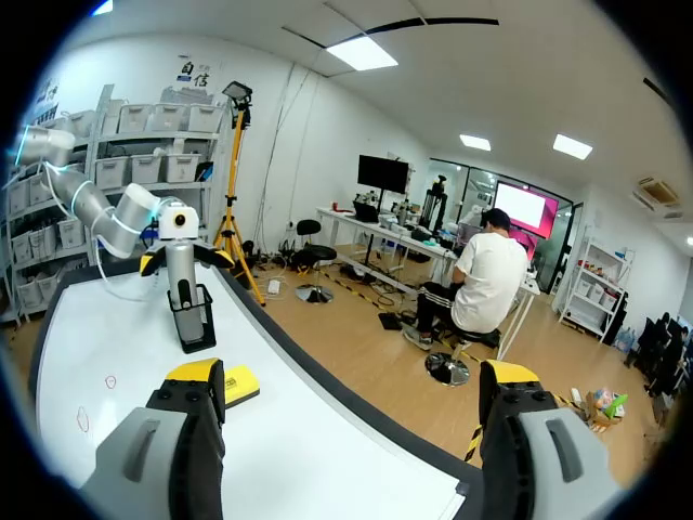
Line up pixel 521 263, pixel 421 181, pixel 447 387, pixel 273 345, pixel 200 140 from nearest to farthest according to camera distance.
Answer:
pixel 273 345 → pixel 521 263 → pixel 447 387 → pixel 200 140 → pixel 421 181

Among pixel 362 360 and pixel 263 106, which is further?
pixel 263 106

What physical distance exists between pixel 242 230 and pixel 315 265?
3.346ft

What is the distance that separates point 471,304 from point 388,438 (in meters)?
1.09

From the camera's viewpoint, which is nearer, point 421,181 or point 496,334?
point 496,334

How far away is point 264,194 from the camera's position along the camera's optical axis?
255.4 centimetres

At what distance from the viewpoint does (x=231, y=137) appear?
185.3 centimetres

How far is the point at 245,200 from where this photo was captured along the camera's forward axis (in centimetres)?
238.7

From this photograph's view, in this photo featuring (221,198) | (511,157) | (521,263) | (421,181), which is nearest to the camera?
(521,263)

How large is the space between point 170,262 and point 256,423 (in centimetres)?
26.9

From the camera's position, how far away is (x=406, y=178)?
2.25m

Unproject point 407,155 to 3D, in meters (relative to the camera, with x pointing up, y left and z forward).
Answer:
(2.397, -1.216, 4.489)

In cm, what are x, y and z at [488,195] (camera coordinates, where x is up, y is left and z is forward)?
(162.8, -320.3, 448.2)

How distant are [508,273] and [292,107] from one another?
114.28 inches

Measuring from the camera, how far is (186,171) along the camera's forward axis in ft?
4.25

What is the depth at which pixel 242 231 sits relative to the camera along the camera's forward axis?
2.48 m

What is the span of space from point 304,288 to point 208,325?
1.93 metres

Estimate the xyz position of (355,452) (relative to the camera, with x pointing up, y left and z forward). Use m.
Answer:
(-0.252, -0.005, 0.231)

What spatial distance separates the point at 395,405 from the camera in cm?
113.8

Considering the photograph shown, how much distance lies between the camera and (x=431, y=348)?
172.3 cm

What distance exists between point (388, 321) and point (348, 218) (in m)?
1.06

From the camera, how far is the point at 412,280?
3.21m

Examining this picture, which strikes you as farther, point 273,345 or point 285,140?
point 285,140
